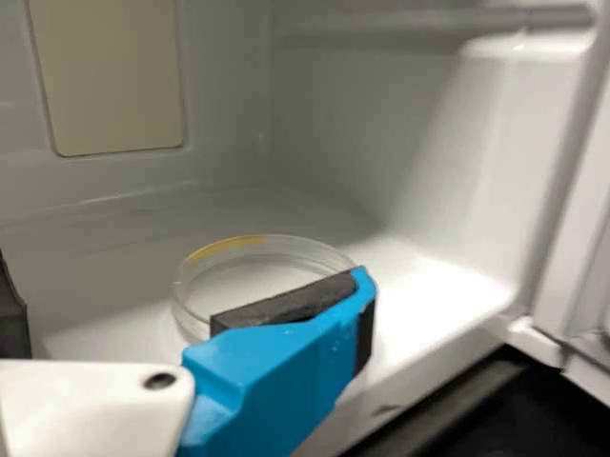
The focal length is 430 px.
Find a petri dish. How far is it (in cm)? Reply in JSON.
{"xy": [267, 262], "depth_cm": 26.8}
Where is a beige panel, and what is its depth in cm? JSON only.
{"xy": [110, 76], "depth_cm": 32.8}
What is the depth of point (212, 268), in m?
0.258
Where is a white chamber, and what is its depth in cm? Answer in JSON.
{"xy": [400, 143], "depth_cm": 28.2}
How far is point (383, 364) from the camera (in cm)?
18.8
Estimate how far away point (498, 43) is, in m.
0.215
